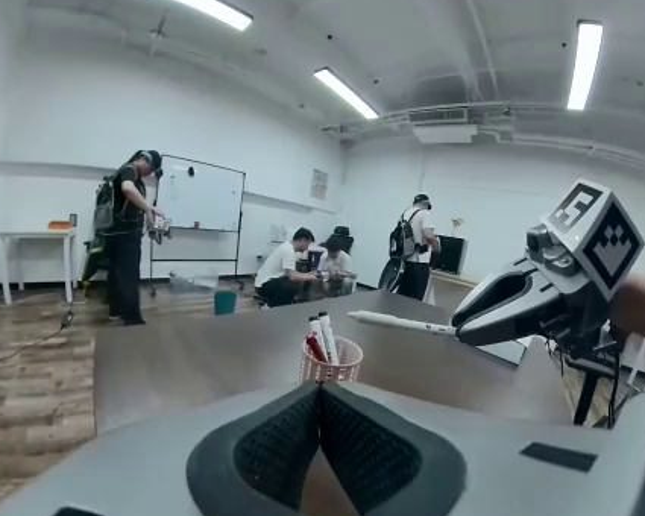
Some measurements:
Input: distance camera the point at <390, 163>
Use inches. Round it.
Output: 165 in
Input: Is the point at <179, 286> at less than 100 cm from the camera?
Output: no
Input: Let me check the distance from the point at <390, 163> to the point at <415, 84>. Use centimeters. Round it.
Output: 154 cm
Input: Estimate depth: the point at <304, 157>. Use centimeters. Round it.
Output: 400 cm
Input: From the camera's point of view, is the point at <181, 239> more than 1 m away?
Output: yes
